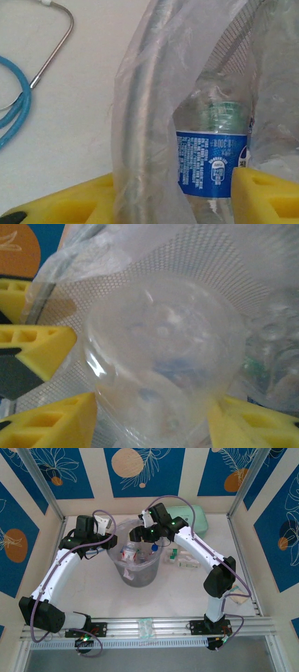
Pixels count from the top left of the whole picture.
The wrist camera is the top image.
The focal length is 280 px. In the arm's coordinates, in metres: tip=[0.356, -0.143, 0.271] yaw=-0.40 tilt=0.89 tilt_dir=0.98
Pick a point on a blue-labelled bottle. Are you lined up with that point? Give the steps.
Blue-labelled bottle: pixel (211, 160)
Spot straight below the gripper: (136, 195)
Gap right in the picture ≈ 0.040 m
Gap up in the picture ≈ 0.019 m
Picture right, in the arm's axes = (cos(yaw), sin(yaw)) = (cos(-0.40), sin(-0.40)) = (0.921, -0.389)
Picture up, in the arm's axes = (-sin(yaw), cos(yaw)) = (0.389, 0.921)
Move = gap right × picture right + gap up × picture up = 0.040 × (0.921, -0.389) + 0.019 × (0.389, 0.921) = (0.044, 0.002) m
Target = tip + move = (0.356, -0.143) + (0.044, 0.002) = (0.400, -0.141) m
Length of the move = √(0.044² + 0.002²) = 0.044 m
Lined up (within 0.02 m)? 0.044 ≥ 0.02, so no
